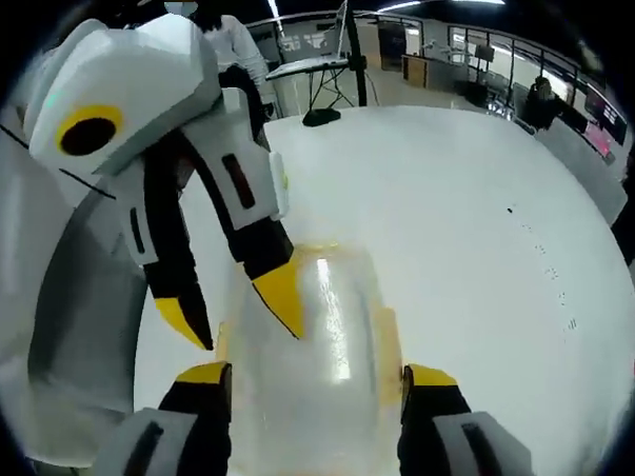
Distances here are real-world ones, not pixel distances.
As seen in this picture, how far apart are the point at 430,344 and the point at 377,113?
606 mm

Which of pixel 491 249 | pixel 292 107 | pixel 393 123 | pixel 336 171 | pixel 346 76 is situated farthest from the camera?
pixel 346 76

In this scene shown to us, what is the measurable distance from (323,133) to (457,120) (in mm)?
429

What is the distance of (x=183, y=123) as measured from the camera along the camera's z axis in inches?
3.09

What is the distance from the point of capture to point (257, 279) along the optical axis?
10.0 centimetres

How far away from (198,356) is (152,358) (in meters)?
0.083

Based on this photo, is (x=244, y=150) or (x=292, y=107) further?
(x=292, y=107)

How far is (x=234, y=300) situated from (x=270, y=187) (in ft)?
0.622

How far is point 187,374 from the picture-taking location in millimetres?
74

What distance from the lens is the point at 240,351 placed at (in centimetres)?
19.9

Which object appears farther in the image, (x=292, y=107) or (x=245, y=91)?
(x=292, y=107)

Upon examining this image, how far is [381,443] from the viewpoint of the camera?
12.4 centimetres

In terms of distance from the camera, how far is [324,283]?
23.7 cm

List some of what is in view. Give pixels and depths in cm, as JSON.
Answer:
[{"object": "container", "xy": [312, 379], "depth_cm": 17.4}]

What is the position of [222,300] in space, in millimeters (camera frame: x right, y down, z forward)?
(-113, 73, 240)

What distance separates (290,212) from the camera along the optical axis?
1.047ft

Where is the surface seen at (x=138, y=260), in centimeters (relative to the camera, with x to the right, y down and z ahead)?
(-10.4, 1.0, 9.8)

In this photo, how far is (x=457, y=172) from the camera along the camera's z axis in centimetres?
33.9
